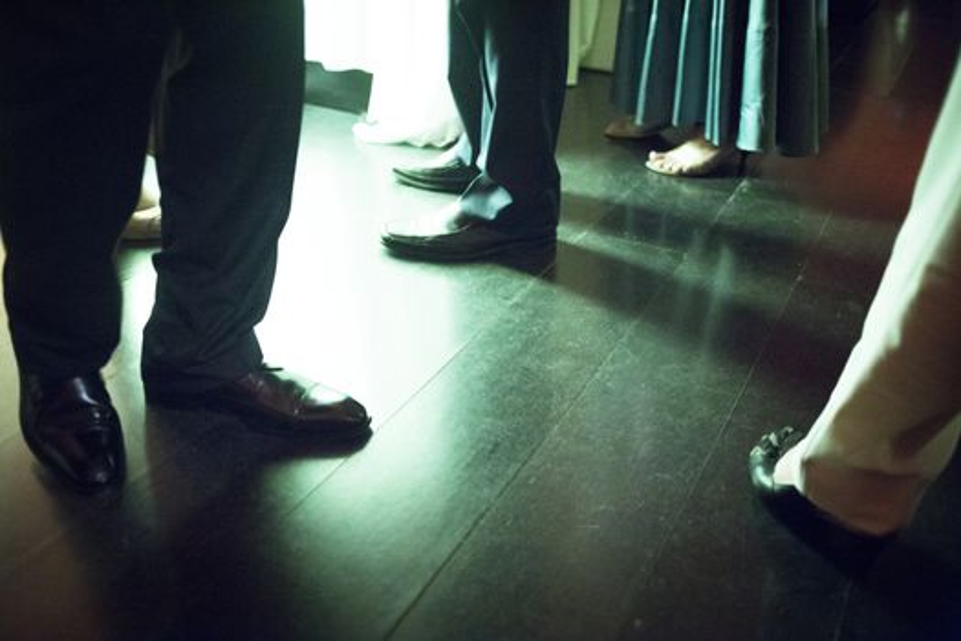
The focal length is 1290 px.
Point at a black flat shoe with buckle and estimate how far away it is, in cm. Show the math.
Pixel: (806, 510)
Opposite edges: (753, 449), (864, 568)
Size in pixels = √((864 - 753)² + (568 - 449)²) = 163 px
True size ≈ 18.7 cm
Depth = focal length · true size / size in pixels = 1290 · 18.7 / 163 = 148.0 cm
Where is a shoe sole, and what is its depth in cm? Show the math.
Pixel: (259, 425)
Opposite edges: (145, 396), (368, 436)
Size in pixels = √((368 - 145)² + (436 - 396)²) = 227 px
True size ≈ 28.3 cm
Depth = focal length · true size / size in pixels = 1290 · 28.3 / 227 = 160.8 cm
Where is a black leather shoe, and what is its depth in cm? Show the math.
Pixel: (277, 405)
Opposite edges: (145, 389), (368, 416)
Size in pixels = √((368 - 145)² + (416 - 389)²) = 225 px
True size ≈ 28.1 cm
Depth = focal length · true size / size in pixels = 1290 · 28.1 / 225 = 161.1 cm
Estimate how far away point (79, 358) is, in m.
1.509
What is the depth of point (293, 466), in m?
1.564
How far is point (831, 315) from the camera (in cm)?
196.3
